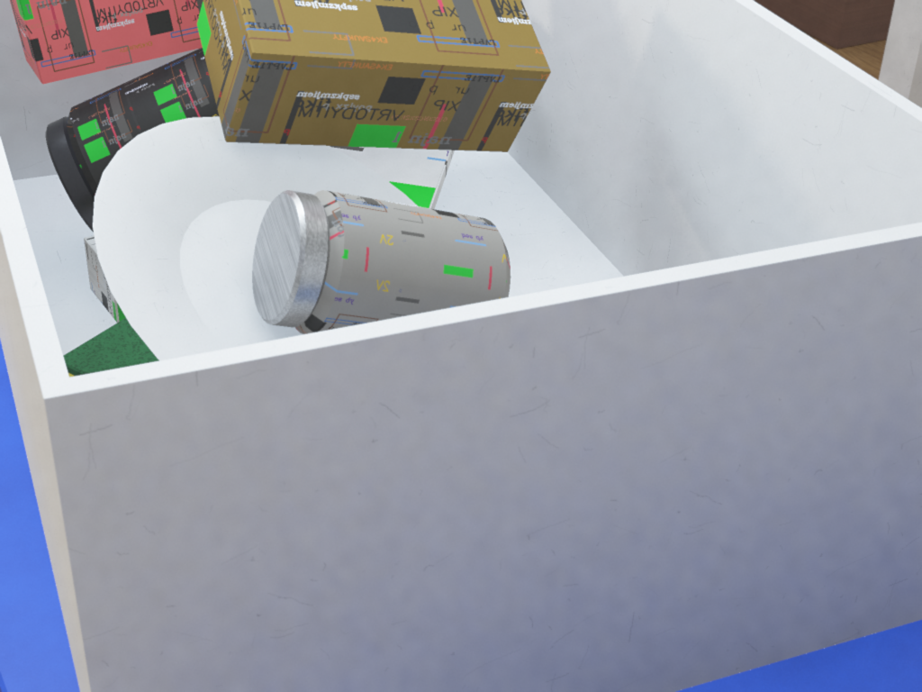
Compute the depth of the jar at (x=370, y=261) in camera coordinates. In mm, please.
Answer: 662
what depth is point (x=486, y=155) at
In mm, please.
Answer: 1076
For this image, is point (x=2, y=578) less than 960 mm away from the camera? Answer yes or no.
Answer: Yes.
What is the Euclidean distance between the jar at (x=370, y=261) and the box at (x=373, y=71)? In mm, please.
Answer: 126
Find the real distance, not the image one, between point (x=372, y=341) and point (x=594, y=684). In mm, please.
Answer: 223
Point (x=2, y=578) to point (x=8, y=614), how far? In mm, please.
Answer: 26
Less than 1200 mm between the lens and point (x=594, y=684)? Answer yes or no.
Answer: Yes.
